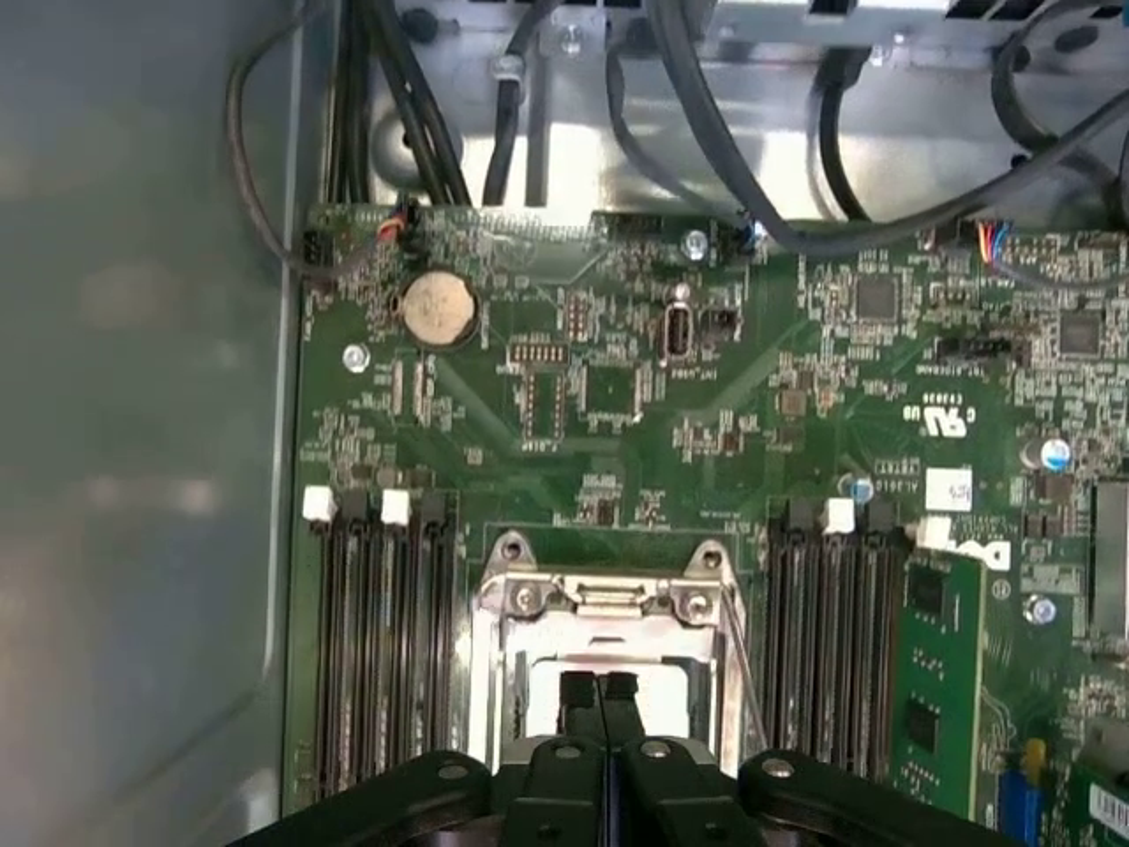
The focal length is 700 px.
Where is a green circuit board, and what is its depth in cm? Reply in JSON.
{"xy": [602, 392], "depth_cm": 19.7}
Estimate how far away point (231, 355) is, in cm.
16.6
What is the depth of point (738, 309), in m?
0.20
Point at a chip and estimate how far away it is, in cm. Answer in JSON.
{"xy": [1080, 327], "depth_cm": 19.5}
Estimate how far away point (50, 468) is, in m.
0.11
